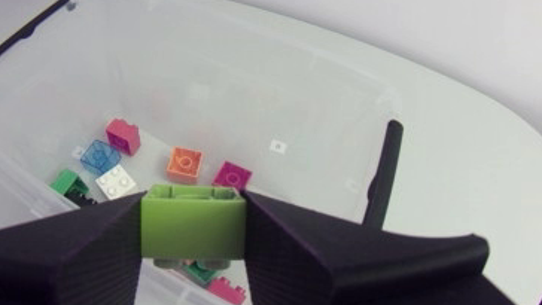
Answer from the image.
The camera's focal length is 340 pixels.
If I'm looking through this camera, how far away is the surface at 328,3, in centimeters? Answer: 52.7 cm
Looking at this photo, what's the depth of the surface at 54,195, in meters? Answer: 0.145 m
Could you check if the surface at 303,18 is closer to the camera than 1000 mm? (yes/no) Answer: Yes
